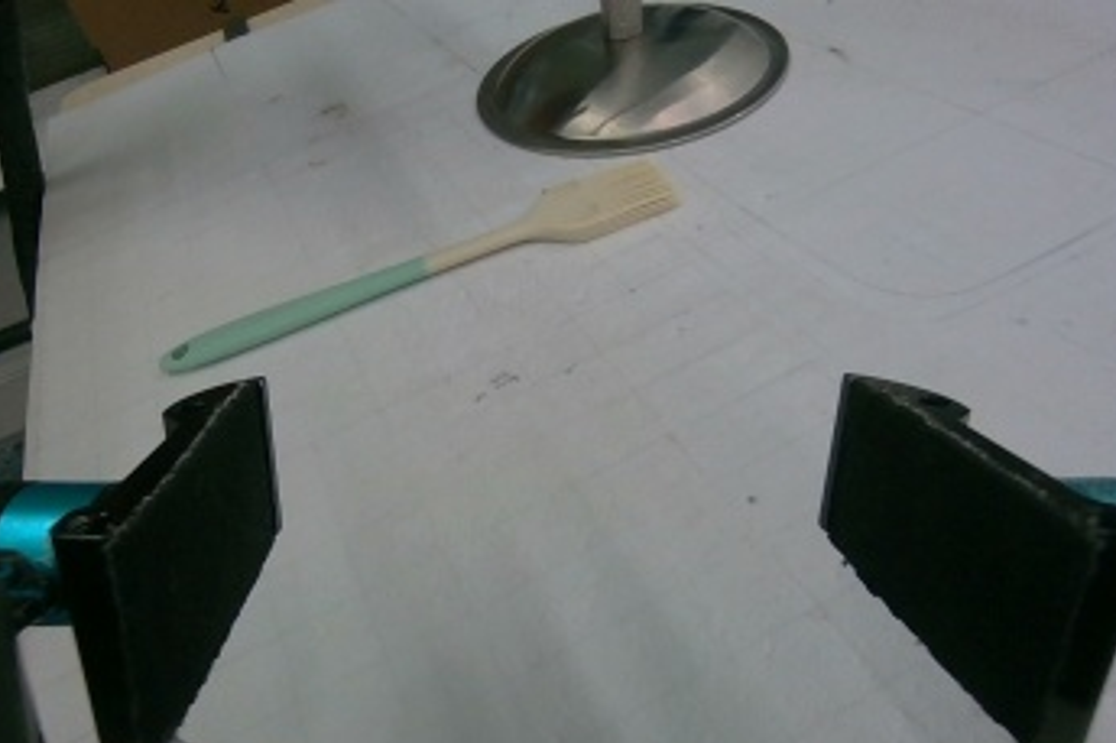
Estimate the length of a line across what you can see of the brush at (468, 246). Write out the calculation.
Actual size ≈ 18.9 cm
Edges: (200, 334), (669, 181)
Apparent size = sqrt((669 - 200)^2 + (334 - 181)^2) = 493 px
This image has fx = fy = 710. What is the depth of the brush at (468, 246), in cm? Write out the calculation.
Depth = focal length * actual size / apparent size = 710 * 18.9 / 493 = 27.2 cm
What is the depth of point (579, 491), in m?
0.194
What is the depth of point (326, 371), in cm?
24.8
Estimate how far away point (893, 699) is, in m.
0.144
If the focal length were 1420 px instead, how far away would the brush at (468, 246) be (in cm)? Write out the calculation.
Depth = focal length * actual size / apparent size = 1420 * 18.9 / 493 = 54.4 cm
